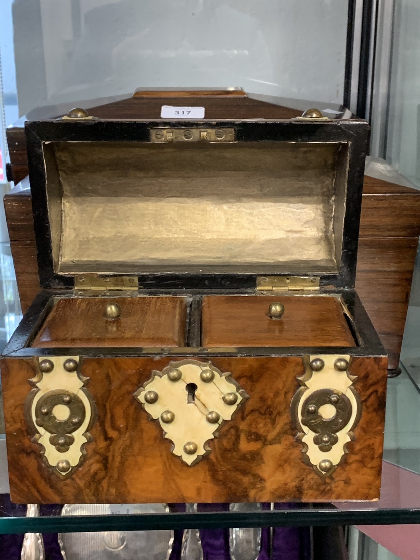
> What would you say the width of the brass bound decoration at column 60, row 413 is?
Around 3.7 centimetres across.
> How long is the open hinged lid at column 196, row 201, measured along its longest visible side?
It measures roughly 22.1 centimetres.
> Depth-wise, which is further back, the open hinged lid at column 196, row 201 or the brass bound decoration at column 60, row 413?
The open hinged lid.
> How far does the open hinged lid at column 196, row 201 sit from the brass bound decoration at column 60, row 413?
About 19.1 centimetres.
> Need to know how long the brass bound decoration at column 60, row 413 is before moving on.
6.6 centimetres, roughly.
